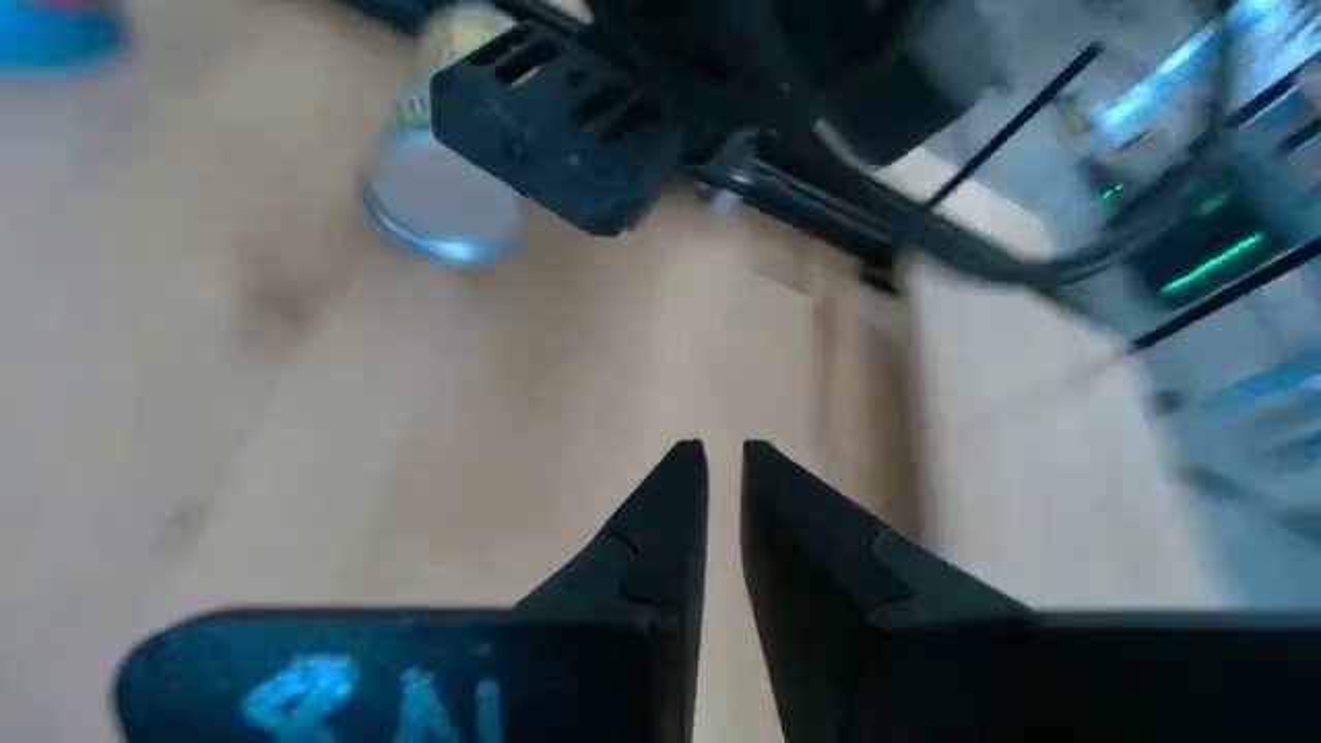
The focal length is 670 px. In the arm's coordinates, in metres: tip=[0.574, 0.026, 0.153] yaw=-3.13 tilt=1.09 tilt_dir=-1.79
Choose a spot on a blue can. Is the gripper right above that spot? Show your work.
Blue can: pixel (38, 34)
Going straight down, the gripper lands at: (499, 693)
Gap right in the picture ≈ -0.223 m
Gap up in the picture ≈ 0.208 m
Picture right, in the arm's axes = (cos(yaw), sin(yaw)) = (cos(-3.13), sin(-3.13)) = (-1.000, -0.012)
Picture up, in the arm's axes = (-sin(yaw), cos(yaw)) = (0.012, -1.000)
Move = gap right × picture right + gap up × picture up = -0.223 × (-1.000, -0.012) + 0.208 × (0.012, -1.000) = (0.225, -0.205) m
Goal = tip + move = (0.574, 0.026) + (0.225, -0.205) = (0.799, -0.179) m
Distance to move = √(0.225² + (-0.205)²) = 0.304 m
Lined up (within 0.02 m)? 0.304 ≥ 0.02, so no
